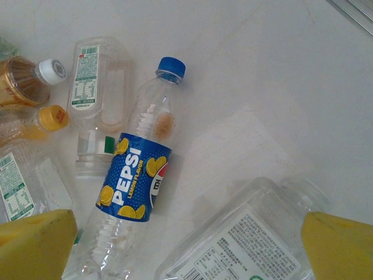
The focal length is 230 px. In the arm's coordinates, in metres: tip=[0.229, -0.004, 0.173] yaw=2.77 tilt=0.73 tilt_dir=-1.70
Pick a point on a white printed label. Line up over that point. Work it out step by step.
White printed label: pixel (245, 239)
Where the gripper would land: (219, 205)
Error right in the picture ≈ 0.024 m
Error up in the picture ≈ -0.025 m
Picture right, in the arm's axes = (cos(yaw), sin(yaw)) = (cos(2.77), sin(2.77)) = (-0.932, 0.363)
Picture up, in the arm's axes = (-sin(yaw), cos(yaw)) = (-0.363, -0.932)
Move = error right * picture right + error up * picture up = 0.024 * (-0.932, 0.363) + (-0.025) * (-0.363, -0.932) = (-0.013, 0.032) m
Goal = tip + move = (0.229, -0.004) + (-0.013, 0.032) = (0.216, 0.028) m
Length of the move = sqrt((-0.013)^2 + 0.032^2) = 0.035 m
Lined up already (within 0.02 m)? 0.035 >= 0.02, so no
